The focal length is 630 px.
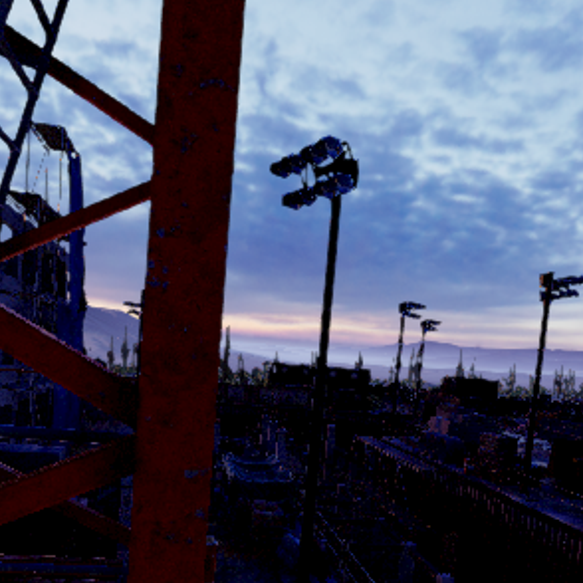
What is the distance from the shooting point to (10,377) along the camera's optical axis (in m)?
28.7

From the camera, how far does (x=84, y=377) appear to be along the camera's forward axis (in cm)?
142

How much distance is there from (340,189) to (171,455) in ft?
48.9

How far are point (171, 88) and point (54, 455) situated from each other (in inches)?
765

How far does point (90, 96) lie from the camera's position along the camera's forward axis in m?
3.79

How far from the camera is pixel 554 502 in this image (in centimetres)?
3110

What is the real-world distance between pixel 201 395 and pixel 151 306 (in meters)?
0.23

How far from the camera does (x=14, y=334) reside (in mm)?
1404

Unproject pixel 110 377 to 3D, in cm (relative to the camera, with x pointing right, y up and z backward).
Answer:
(-42, -20, -143)

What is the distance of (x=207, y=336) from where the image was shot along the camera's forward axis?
4.69ft

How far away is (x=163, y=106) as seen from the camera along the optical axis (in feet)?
4.80

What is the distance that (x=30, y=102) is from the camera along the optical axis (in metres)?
3.62

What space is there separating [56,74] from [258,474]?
21377mm

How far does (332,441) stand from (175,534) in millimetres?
52364

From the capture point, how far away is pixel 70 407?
3450 cm

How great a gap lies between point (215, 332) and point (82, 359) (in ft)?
1.02

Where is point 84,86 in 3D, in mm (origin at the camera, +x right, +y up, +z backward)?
(-1173, 1100, -3793)

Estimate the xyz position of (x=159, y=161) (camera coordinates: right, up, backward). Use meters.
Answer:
(-0.29, 0.27, -1.45)
